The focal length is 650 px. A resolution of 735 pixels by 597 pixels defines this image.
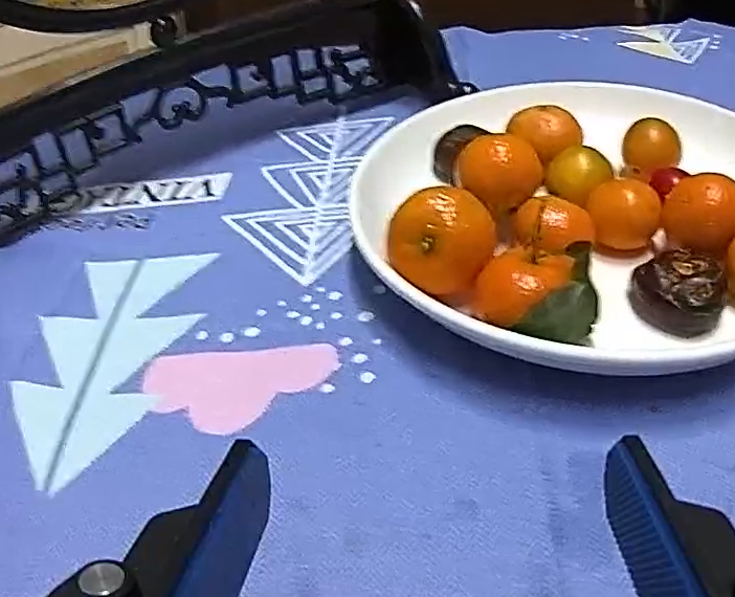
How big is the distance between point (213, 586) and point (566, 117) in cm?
31.6

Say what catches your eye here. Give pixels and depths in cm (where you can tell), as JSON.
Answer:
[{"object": "blue patterned cloth", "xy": [450, 440], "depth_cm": 23.6}, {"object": "green leaf", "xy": [560, 315], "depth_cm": 22.6}, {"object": "small red fruit", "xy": [668, 176]}]

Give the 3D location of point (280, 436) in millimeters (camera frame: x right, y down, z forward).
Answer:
(-35, 54, 249)

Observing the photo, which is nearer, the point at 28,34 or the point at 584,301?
the point at 584,301

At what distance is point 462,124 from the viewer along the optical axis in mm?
381

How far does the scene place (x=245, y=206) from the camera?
0.39 m

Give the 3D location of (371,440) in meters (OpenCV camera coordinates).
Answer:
(0.001, 0.054, 0.242)

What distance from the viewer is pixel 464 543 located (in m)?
0.20

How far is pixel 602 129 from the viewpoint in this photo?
38.2cm

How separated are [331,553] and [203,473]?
64mm

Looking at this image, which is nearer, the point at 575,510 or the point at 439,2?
the point at 575,510

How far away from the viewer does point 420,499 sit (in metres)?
0.22

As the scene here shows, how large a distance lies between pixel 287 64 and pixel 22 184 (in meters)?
0.20

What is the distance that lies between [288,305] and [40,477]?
14.3cm

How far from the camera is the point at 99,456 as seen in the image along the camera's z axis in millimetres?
251

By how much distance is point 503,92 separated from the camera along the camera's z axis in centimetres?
39.2

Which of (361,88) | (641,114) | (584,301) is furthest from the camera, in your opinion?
(361,88)

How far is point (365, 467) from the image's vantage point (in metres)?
0.23
